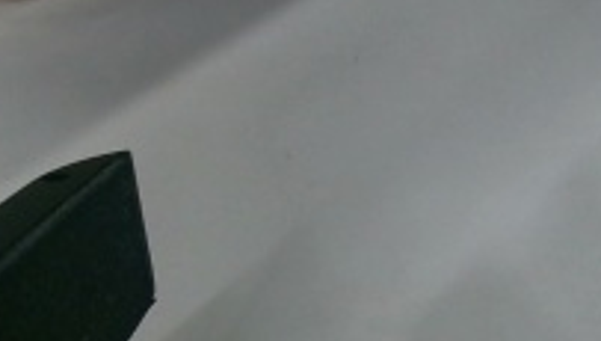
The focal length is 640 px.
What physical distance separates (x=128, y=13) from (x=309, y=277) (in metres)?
0.079

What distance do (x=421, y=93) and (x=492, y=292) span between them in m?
0.048

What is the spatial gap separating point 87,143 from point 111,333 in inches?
2.68

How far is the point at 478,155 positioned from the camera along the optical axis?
0.134m

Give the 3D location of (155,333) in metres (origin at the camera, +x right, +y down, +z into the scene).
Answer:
(-0.026, 0.030, 0.121)

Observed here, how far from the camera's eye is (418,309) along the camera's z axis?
0.390 feet

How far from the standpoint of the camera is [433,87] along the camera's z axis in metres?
0.143

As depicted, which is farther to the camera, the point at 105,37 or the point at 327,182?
the point at 105,37

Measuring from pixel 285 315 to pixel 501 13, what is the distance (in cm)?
8.9

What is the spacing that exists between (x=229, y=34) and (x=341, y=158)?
1.67 inches

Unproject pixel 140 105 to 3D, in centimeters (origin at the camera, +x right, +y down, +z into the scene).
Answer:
(-3.4, -1.4, 14.6)

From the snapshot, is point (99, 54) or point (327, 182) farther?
point (99, 54)

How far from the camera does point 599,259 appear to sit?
0.396ft

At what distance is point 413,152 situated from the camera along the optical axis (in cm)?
13.5

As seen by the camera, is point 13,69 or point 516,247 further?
point 13,69

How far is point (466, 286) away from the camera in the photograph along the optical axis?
0.395ft

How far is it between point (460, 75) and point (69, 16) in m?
0.092

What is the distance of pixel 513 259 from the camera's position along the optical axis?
0.122m

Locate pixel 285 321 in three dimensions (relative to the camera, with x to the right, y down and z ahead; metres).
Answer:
(-0.002, 0.028, 0.120)

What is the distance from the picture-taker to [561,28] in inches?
5.85

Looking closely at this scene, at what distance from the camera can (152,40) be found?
155mm
